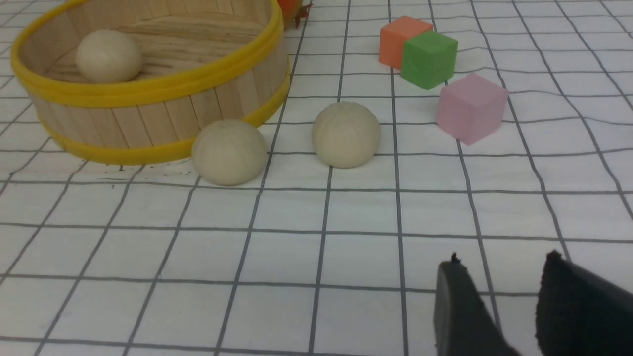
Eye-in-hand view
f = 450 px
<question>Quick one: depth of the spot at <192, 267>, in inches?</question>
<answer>10.9</answer>
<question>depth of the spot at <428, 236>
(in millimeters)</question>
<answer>284</answer>
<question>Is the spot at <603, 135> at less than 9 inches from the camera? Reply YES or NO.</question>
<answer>NO</answer>
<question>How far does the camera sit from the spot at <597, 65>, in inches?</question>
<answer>16.4</answer>
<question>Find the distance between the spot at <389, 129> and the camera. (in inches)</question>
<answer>14.5</answer>
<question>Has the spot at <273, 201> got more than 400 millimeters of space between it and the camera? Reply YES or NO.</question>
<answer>NO</answer>
